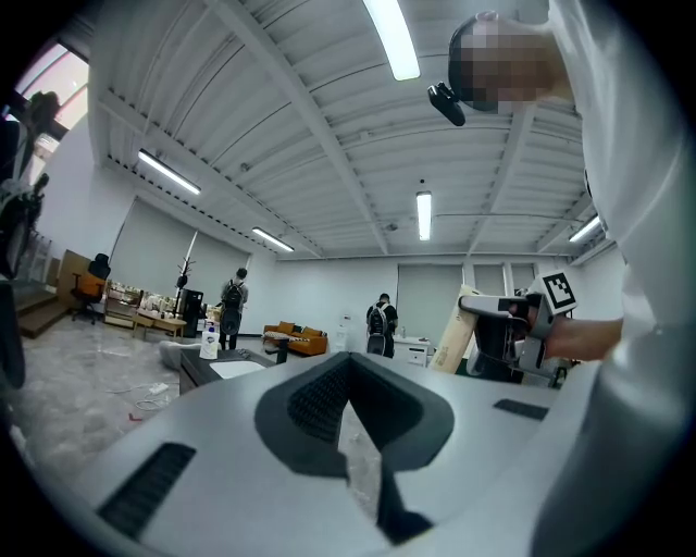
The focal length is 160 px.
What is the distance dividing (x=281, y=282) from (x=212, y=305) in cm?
217.3

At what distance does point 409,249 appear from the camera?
3.811m

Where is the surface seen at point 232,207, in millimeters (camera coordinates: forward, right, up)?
(2936, -2470, 1454)

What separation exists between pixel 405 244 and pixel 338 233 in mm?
1587

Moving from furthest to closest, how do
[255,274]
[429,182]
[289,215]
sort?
1. [255,274]
2. [289,215]
3. [429,182]

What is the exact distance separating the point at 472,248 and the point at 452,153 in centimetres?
230.9

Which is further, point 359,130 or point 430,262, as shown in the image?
point 430,262

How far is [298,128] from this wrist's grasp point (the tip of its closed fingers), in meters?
2.157

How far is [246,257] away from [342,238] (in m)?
3.139

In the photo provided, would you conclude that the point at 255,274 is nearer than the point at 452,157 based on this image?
No

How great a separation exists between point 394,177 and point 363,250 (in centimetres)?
239.9

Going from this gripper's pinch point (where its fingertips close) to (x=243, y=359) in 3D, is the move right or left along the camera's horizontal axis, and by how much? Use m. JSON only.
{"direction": "left", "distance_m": 0.643}

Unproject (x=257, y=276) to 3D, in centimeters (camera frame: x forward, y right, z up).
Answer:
(482.5, -287.9, -5.2)

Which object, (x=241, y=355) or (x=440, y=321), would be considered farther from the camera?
(x=440, y=321)

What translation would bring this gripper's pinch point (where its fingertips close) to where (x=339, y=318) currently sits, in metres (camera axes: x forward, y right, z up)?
(3.693, -0.200, -0.965)

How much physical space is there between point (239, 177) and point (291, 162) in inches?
40.38

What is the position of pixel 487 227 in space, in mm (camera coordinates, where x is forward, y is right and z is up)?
(2506, 2657, 902)

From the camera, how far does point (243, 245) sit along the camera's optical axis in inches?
173.17

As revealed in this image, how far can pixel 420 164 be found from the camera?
1675 mm

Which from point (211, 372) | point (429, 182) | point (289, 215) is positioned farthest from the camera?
point (289, 215)

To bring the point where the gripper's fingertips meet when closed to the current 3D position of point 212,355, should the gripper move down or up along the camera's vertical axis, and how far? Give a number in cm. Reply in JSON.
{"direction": "down", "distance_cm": 37.1}

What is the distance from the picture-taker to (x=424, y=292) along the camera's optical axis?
367.8 cm

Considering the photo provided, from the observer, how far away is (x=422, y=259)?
151.43 inches

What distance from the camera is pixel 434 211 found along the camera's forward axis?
245.5 centimetres

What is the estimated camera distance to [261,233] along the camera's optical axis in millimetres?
3156

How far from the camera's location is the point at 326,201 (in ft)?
8.604

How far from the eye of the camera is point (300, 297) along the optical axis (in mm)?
4716
